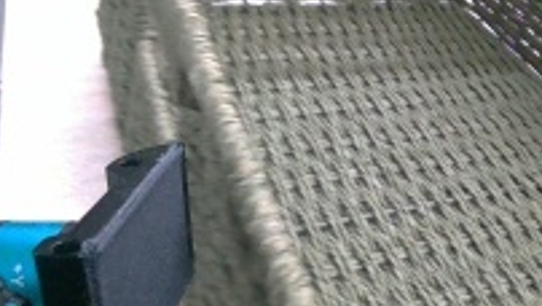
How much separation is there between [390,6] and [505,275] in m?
0.236

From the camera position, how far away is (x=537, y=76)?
37.5 centimetres

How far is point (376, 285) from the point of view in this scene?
0.771ft

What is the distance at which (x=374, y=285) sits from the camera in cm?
23.5

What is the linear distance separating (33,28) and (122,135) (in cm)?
12.6

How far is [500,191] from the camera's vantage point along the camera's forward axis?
28.4 centimetres

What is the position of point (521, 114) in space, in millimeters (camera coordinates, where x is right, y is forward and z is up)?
(152, 339, 24)

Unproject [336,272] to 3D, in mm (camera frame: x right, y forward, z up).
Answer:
(28, 238, -49)

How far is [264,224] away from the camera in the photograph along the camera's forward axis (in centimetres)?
10.9

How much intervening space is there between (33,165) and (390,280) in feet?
0.573

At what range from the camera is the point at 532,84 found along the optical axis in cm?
36.7

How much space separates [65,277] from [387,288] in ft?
0.610

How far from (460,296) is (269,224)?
155 millimetres

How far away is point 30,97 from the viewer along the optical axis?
325mm

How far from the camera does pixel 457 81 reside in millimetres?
358

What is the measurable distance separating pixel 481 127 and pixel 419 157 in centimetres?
5.2

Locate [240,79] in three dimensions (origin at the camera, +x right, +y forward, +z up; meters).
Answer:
(-0.016, 0.331, 0.041)

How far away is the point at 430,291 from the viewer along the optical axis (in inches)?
9.27
